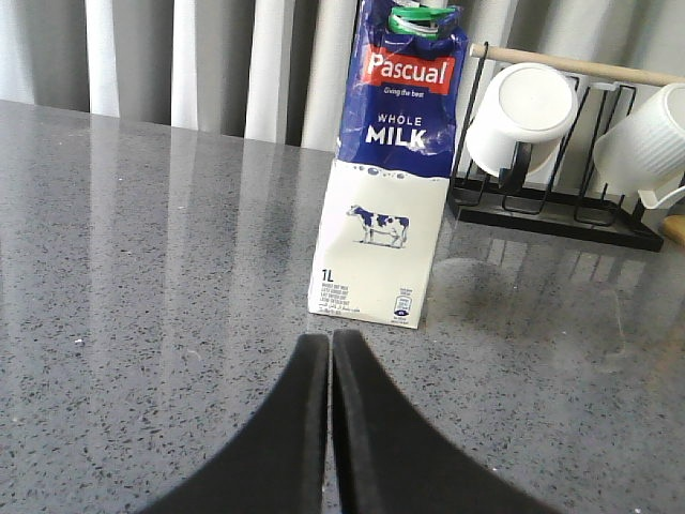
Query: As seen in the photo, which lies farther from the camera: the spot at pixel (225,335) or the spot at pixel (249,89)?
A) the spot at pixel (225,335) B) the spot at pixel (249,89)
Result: B
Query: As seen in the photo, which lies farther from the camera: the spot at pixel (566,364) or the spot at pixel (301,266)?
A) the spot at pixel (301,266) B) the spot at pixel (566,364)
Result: A
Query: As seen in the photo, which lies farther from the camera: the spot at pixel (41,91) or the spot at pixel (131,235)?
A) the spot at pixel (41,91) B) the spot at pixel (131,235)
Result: A
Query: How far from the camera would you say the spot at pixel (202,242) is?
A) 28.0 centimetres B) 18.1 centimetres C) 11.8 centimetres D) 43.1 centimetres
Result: D
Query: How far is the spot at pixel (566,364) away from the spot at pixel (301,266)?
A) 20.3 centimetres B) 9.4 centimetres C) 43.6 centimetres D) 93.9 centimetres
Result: A
